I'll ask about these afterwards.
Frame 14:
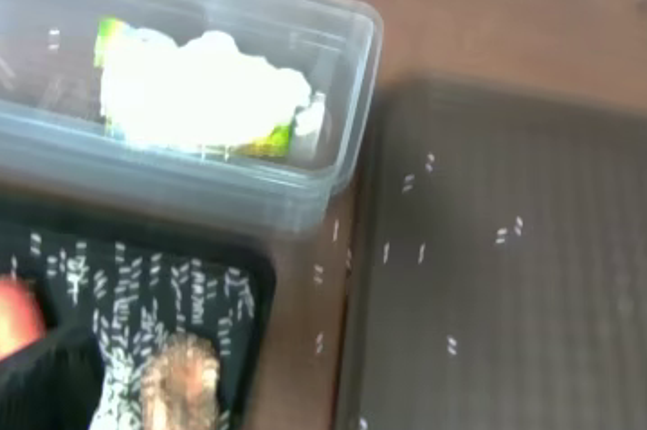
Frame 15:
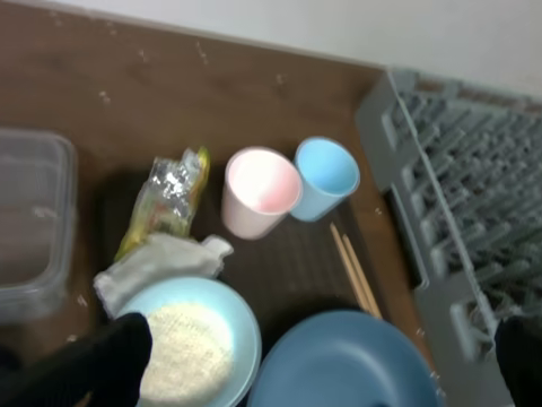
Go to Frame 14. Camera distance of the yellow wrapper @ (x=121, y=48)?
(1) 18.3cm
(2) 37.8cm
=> (2)
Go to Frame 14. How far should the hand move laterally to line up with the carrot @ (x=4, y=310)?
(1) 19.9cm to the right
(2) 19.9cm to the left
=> (2)
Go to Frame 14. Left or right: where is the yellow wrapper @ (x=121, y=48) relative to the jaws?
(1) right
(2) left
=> (2)
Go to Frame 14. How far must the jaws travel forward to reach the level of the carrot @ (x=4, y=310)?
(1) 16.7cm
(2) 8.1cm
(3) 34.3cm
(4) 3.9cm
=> (1)
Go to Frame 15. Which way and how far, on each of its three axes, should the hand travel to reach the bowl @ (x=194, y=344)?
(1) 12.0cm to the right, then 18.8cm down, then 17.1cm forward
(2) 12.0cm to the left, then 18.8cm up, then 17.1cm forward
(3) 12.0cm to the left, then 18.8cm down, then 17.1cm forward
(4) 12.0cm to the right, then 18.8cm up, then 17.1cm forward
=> (3)
